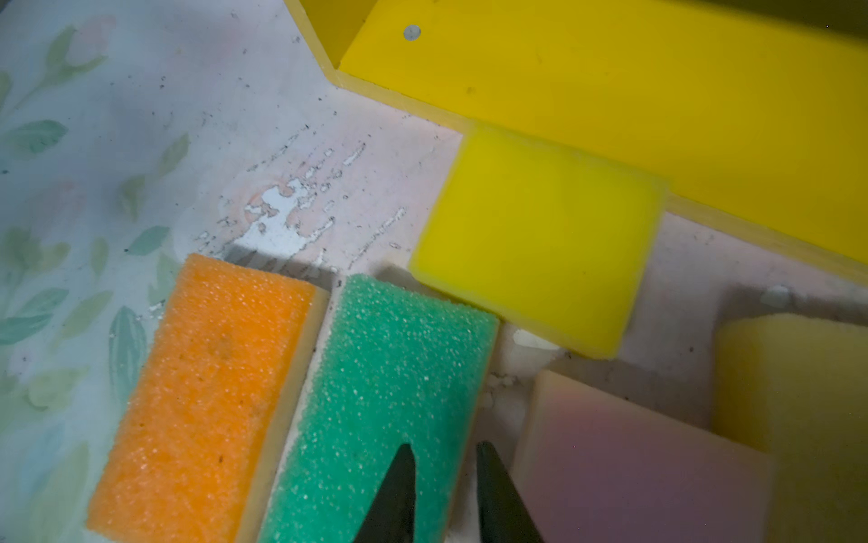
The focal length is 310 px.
1. Looking from the camera, where would a wedge on the bright yellow sponge at (535, 242) stop it from drifting sideways into the orange sponge at (185, 485), right or left?
Left.
2. If a tool sweeps the orange sponge at (185, 485) leftward in the camera image, does the orange sponge at (185, 485) get closer to the bright yellow sponge at (535, 242)?
No.
3. With a dark bar growing down from the image's top, would the bright yellow sponge at (535, 242) stay uncovered longer than the orange sponge at (185, 485)?
No.
